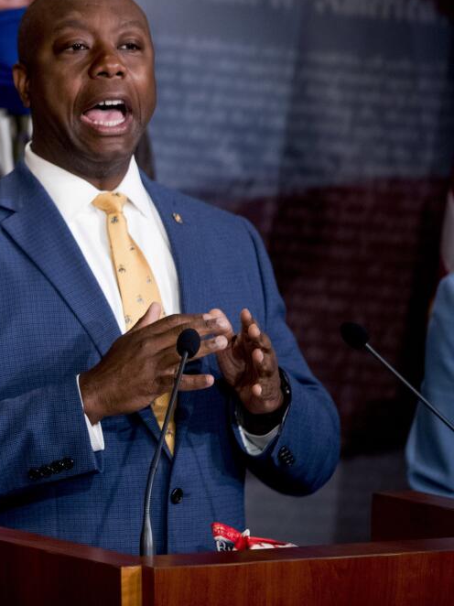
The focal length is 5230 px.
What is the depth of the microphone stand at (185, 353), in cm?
559.5
